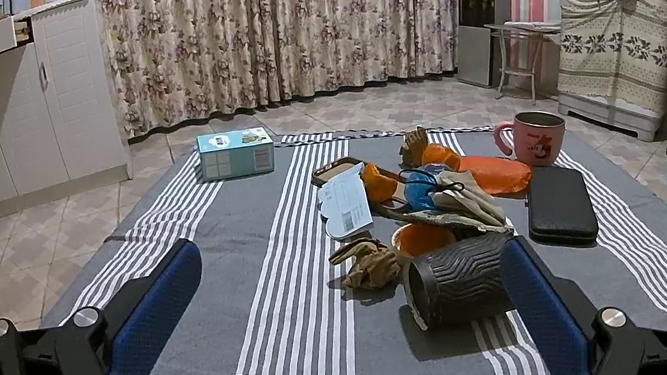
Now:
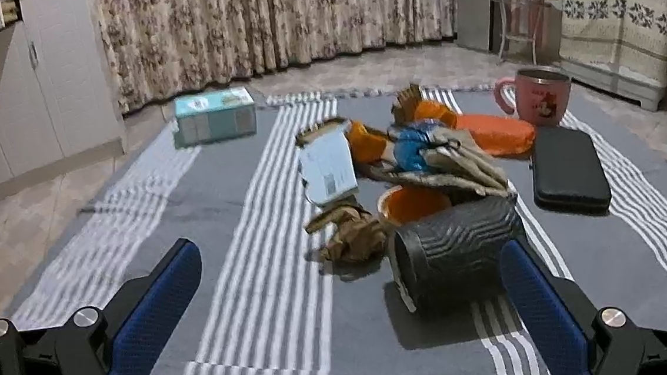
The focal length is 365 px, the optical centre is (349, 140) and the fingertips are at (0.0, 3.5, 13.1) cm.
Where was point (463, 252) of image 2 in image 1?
[467, 279]
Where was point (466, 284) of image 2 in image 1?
[469, 305]
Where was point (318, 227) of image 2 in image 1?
[340, 259]
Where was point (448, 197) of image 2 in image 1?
[453, 233]
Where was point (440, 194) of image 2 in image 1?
[447, 230]
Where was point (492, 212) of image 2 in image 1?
[491, 246]
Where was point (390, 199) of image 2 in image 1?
[402, 234]
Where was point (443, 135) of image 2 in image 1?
[448, 178]
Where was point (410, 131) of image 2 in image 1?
[418, 173]
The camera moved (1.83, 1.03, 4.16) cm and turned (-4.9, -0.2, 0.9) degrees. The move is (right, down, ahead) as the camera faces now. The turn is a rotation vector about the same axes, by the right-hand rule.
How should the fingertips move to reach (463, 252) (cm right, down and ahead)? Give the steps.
In image 1: (467, 279)
Lens distortion: too large to triangulate
Estimated depth ≈ 18.9 cm
Right of the camera ≈ 6.4 cm
Down from the camera ≈ 6.2 cm
Offset = (right, down, depth) − fingertips = (6.4, 6.2, 18.9) − (0.0, 3.5, 13.1) = (6.4, 2.7, 5.8) cm
Is that point where the fingertips would close? no
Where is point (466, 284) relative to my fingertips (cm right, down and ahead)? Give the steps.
In image 1: (469, 305)
Lens distortion: too large to triangulate
Estimated depth ≈ 18.8 cm
Right of the camera ≈ 6.7 cm
Down from the camera ≈ 8.2 cm
Offset = (right, down, depth) − fingertips = (6.7, 8.2, 18.8) − (0.0, 3.5, 13.1) = (6.7, 4.7, 5.7) cm
Is that point where the fingertips would close? no
